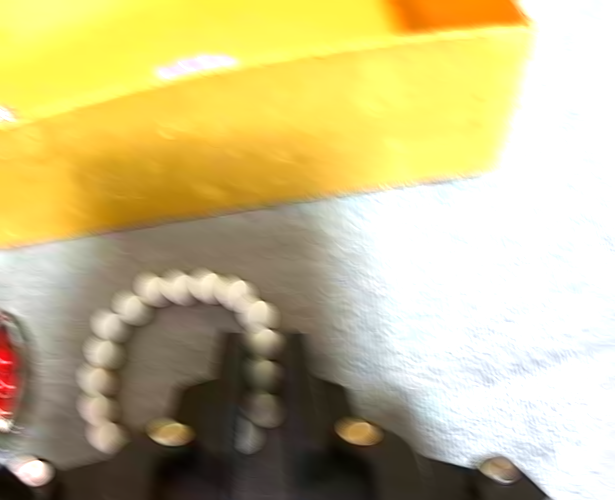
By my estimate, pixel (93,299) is 146 mm from the camera.
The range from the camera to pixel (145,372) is 132 mm.
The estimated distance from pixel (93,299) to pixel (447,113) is 130 mm.
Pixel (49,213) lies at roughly 144 mm from the camera.
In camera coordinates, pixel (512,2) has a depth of 105 mm.
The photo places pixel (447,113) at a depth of 123 mm.
